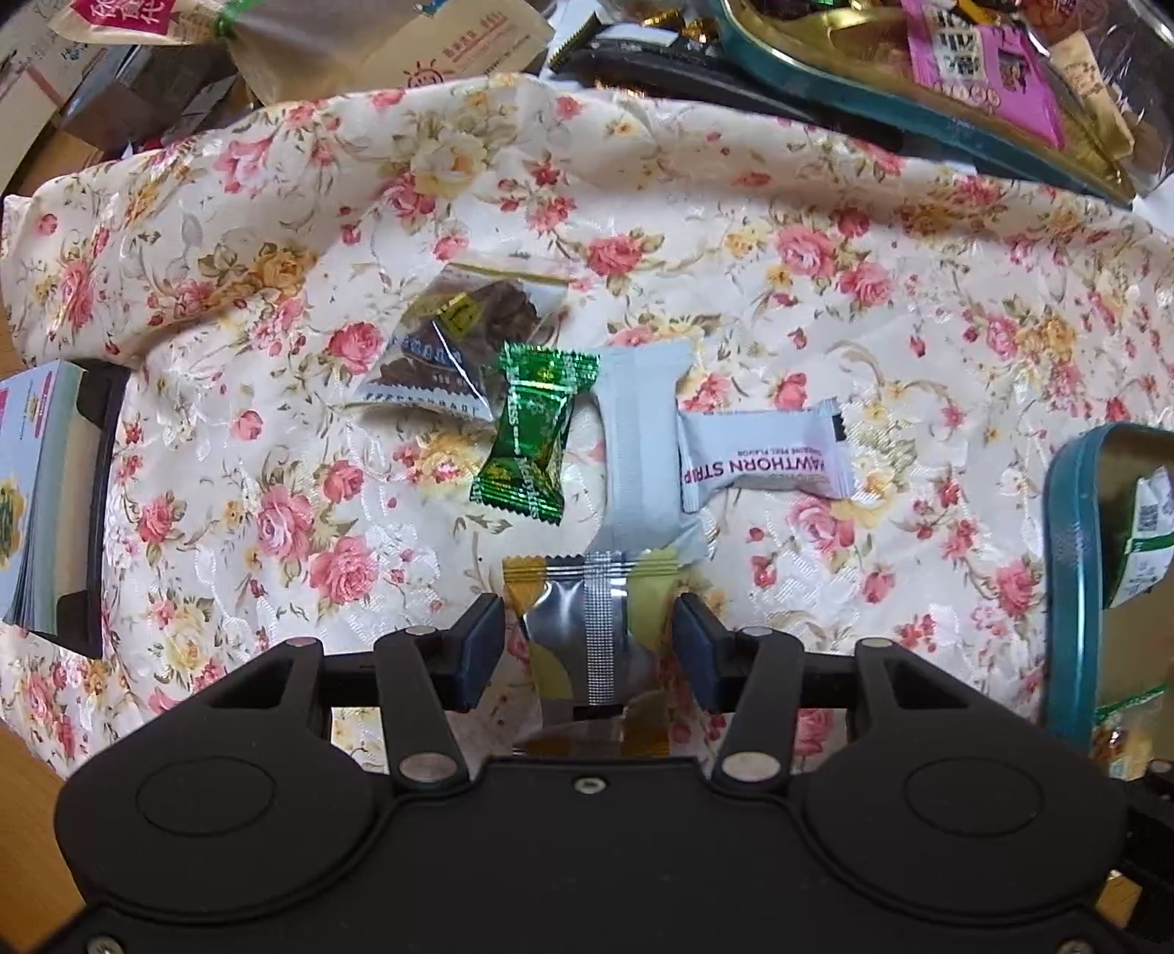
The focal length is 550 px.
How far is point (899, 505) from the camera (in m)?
0.18
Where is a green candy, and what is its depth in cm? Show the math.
Location: (519, 478)
Edge pixels: (511, 510), (551, 349)
Span in pixels = sqrt((551 - 511)^2 + (510 - 349)^2) = 166 px
Real span ≈ 5.6 cm
Depth = focal length * real span / span in pixels = 550 * 5.6 / 166 = 18.6 cm
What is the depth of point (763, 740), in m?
0.07
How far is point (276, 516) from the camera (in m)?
0.18
